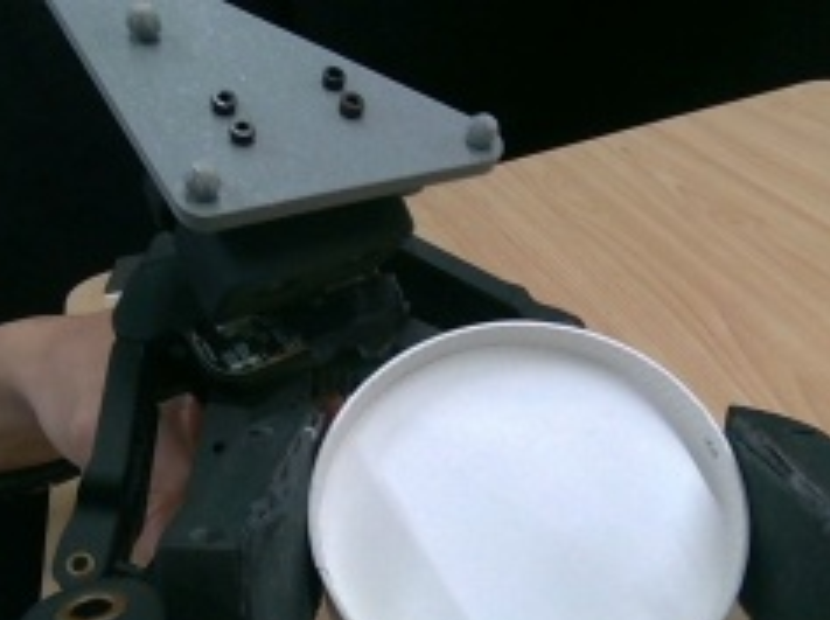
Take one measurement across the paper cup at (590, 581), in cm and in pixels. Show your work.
Real span ≈ 4.4 cm
Edge pixels: (327, 581), (737, 581)
Span in pixels = 737 - 327 = 410 px
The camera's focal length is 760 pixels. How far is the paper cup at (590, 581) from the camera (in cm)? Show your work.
Depth = focal length * real span / span in pixels = 760 * 4.4 / 410 = 8.2 cm
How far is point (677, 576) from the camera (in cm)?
8.2
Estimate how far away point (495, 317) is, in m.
0.190
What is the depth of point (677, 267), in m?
0.422
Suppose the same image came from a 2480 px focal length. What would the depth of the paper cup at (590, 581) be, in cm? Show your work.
Depth = focal length * real span / span in pixels = 2480 * 4.4 / 410 = 26.6 cm
